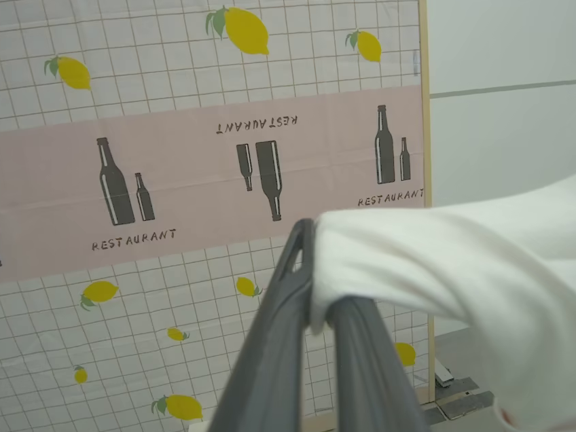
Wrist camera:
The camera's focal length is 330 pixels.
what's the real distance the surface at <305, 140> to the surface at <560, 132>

about 0.930 m

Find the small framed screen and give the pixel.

small framed screen not visible

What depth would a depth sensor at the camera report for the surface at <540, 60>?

about 0.953 m

